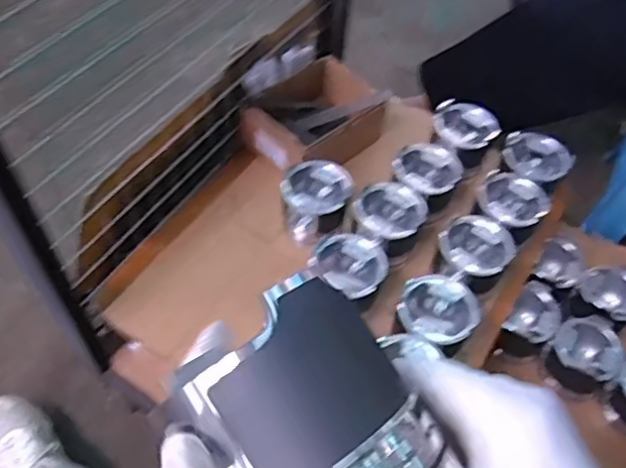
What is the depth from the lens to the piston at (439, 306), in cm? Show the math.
Edges: (397, 310), (481, 310)
Physical size parallel to the image plane ~ 11.0 cm
Size in the image = 481 - 397 = 84 px
Focal length ~ 620 px
Distance = focal length * physical size / size in the image = 620 * 11.0 / 84 = 81.2 cm
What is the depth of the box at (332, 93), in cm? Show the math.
Edges: (257, 153), (372, 88)
Physical size parallel to the image plane ~ 22.0 cm
Size in the image = sqrt((372 - 257)**2 + (153 - 88)**2) = 132 px
Distance = focal length * physical size / size in the image = 620 * 22.0 / 132 = 103.3 cm
